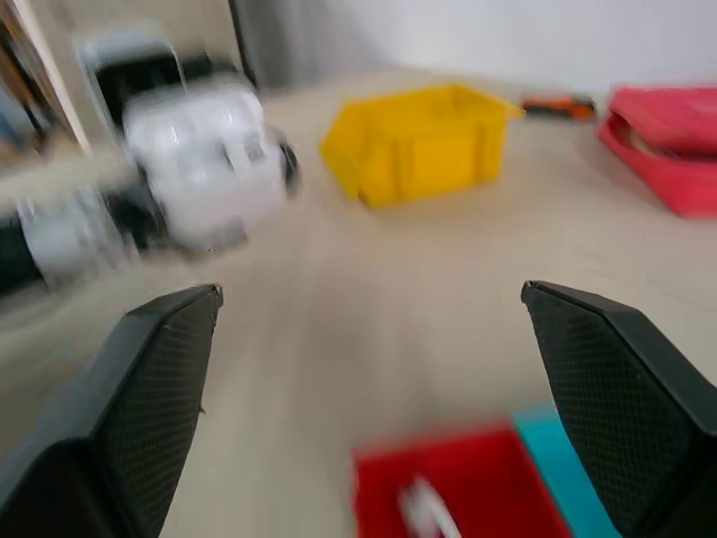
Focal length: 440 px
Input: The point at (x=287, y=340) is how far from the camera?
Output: 30.3 cm
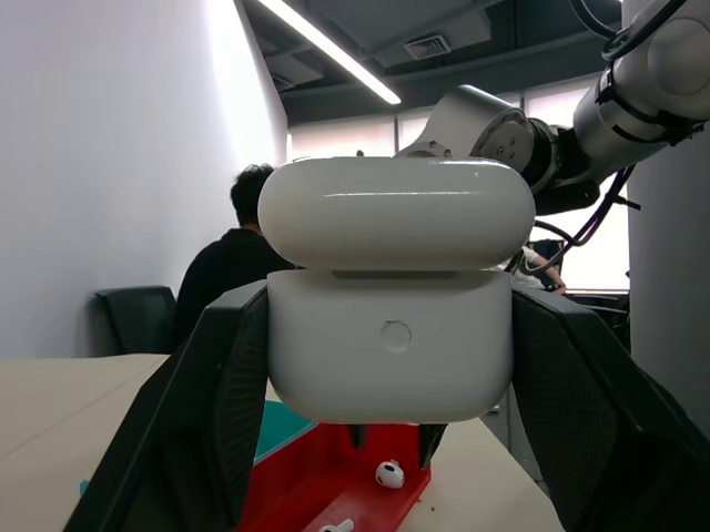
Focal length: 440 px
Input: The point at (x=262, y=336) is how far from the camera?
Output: 8.7 cm
